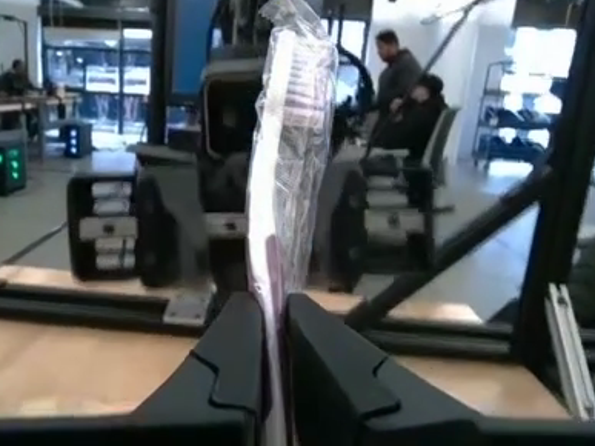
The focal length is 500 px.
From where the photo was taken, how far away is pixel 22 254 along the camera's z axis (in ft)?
9.748

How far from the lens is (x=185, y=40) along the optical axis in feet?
3.393

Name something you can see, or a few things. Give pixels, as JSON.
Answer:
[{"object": "clear bag", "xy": [285, 174]}]

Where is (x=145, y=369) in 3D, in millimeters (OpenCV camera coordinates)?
(-164, 158, 517)

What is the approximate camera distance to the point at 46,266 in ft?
9.291

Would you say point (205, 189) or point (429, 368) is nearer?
point (205, 189)

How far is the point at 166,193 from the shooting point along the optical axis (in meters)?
0.227

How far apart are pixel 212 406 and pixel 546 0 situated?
20.177 ft

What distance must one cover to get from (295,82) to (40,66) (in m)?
5.495

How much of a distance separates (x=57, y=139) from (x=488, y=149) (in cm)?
440.6

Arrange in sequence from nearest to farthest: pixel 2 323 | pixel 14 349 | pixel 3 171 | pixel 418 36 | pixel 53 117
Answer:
pixel 14 349 → pixel 2 323 → pixel 3 171 → pixel 53 117 → pixel 418 36

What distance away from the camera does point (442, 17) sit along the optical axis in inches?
203.76

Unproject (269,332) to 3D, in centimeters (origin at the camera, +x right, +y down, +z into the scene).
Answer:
(-0.5, 2.0, 9.3)

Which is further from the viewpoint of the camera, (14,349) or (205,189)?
(14,349)

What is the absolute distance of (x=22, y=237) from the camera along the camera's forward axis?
3257mm

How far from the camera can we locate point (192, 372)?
0.226 ft

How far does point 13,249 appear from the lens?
3044 mm

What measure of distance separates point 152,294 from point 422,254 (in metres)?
0.502
